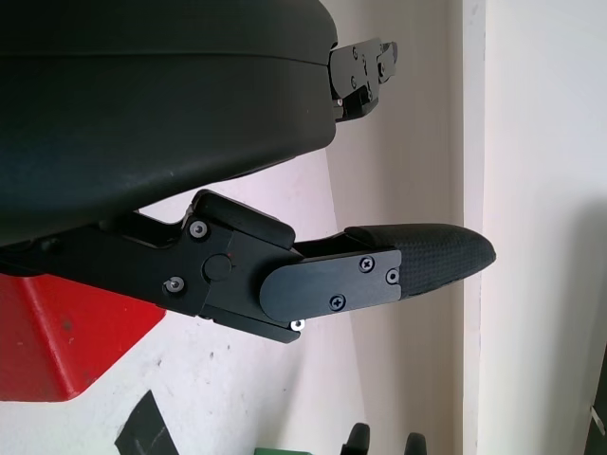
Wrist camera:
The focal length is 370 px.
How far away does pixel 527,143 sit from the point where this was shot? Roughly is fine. about 17 in
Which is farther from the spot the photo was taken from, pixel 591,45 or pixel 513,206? pixel 513,206
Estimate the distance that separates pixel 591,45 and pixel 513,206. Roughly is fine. about 7 in
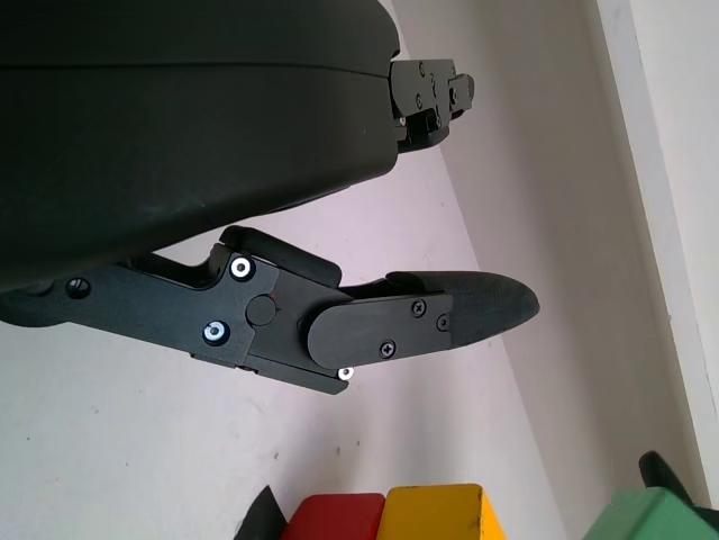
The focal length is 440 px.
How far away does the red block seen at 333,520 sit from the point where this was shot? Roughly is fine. about 8 in
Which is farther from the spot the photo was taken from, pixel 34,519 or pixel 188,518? pixel 188,518
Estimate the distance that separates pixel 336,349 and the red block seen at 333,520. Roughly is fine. about 6 in
